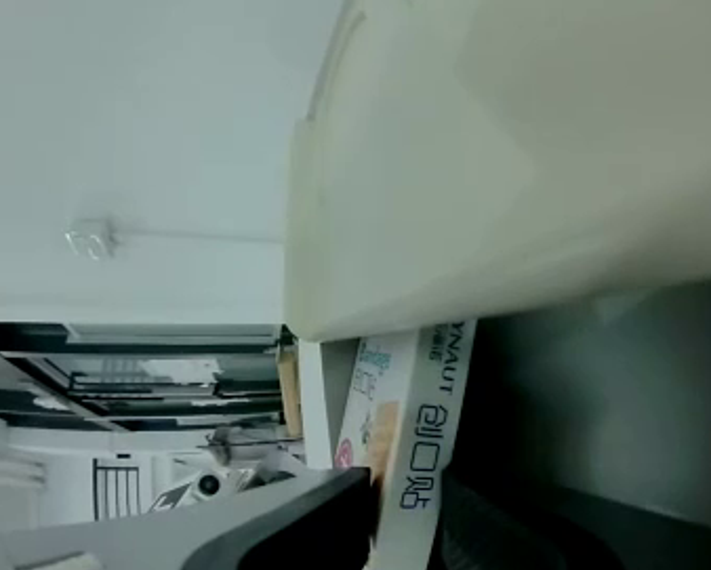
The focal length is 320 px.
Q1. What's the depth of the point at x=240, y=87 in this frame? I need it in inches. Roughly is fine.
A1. Estimated at 17 inches.

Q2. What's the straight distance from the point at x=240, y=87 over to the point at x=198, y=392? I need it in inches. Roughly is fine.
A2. Looks like 97 inches.

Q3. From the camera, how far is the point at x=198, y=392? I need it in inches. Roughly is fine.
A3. 92 inches from the camera.

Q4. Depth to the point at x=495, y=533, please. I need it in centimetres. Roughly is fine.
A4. It's roughly 6 centimetres from the lens.

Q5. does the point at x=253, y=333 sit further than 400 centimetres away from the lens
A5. no

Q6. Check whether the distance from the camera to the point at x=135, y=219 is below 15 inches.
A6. no

